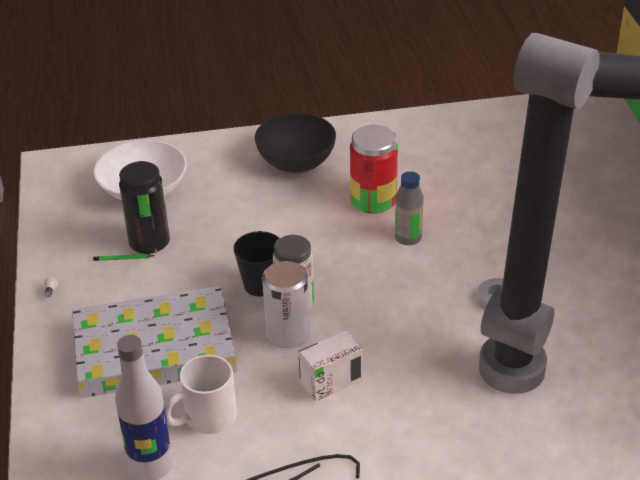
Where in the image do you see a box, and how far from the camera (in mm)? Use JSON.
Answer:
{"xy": [330, 365], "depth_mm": 1653}

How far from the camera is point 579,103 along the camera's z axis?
1409mm

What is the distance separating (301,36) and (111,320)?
2.198 m

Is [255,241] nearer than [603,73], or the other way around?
[603,73]

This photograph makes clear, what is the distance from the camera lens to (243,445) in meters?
1.625

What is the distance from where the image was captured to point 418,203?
188.8 cm

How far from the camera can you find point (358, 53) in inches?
146.54

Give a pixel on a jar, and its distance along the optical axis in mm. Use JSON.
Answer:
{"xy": [373, 169], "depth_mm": 1937}

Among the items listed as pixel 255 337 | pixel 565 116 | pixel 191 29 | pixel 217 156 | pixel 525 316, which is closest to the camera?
pixel 565 116

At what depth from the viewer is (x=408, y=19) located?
3.877 m

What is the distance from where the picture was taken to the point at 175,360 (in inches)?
66.99

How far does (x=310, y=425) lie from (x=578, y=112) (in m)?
0.907

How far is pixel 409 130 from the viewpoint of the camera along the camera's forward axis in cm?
218.9

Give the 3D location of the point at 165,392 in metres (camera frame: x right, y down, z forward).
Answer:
(-0.222, 0.220, 1.704)

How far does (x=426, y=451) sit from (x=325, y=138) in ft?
2.333

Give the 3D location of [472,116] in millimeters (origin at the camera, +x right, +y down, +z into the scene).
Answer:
(286, -232, 2219)

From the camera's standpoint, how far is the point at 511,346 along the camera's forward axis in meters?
1.651

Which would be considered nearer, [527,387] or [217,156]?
[527,387]

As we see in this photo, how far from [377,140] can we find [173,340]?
48.2 cm
